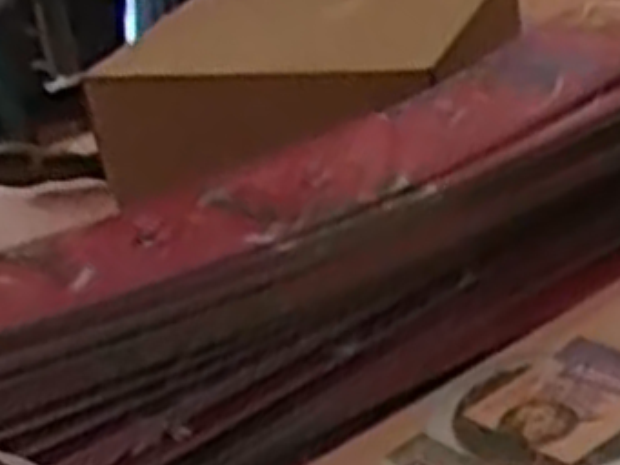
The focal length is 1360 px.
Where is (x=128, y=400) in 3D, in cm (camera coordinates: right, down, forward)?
(-8.3, 7.8, 64.6)

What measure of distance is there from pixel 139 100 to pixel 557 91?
0.288 m

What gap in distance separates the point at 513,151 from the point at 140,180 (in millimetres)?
275

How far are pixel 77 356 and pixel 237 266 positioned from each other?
0.100 metres

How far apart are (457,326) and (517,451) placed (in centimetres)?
12.8

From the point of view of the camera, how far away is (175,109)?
0.938 metres

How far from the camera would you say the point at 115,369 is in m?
0.645

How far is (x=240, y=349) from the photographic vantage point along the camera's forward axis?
0.676m

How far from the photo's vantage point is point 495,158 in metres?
0.775

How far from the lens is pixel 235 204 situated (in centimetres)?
75.0

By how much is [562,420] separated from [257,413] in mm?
150

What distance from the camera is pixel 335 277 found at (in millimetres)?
713

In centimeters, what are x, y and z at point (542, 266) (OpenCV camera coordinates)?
(13.3, 1.9, 77.3)

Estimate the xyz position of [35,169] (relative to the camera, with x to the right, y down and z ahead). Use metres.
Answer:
(-0.226, -0.051, 1.197)

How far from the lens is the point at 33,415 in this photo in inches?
24.44

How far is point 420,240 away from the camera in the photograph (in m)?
0.740

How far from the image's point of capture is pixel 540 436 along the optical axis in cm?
63.3
